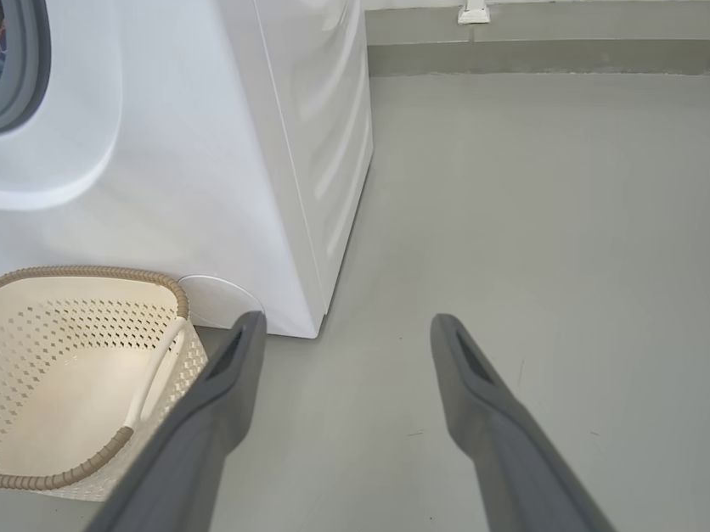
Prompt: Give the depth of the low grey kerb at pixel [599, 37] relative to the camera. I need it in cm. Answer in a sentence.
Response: The camera depth at the low grey kerb at pixel [599, 37] is 78.6cm.

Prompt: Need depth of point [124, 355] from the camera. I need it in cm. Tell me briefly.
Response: From the lens, point [124, 355] is about 52.5cm away.

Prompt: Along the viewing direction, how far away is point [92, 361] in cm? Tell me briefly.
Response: Measured from the camera, point [92, 361] is 52.4cm away.

